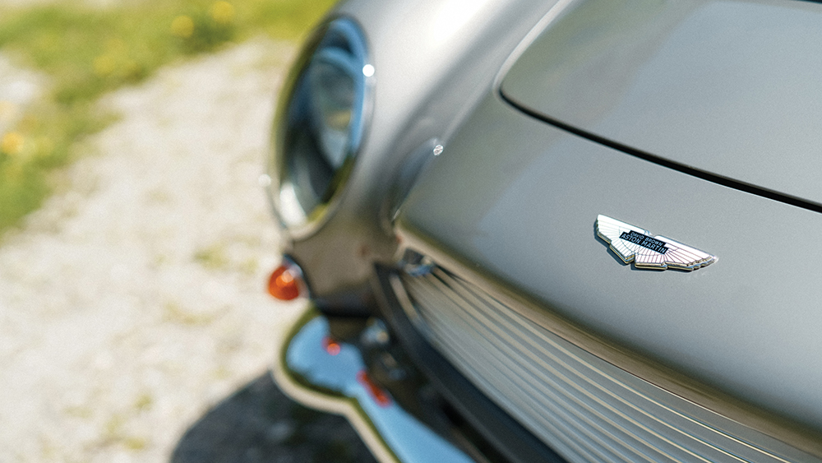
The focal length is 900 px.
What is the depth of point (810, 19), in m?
0.795
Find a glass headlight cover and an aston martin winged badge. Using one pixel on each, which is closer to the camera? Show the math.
Glass headlight cover: at (320, 125), depth ≈ 102.5 cm
Aston martin winged badge: at (649, 247), depth ≈ 73.5 cm
Compare the depths: 73.5 < 102.5
Closer to the camera: aston martin winged badge
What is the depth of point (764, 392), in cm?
66.4
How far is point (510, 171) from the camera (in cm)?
83.8
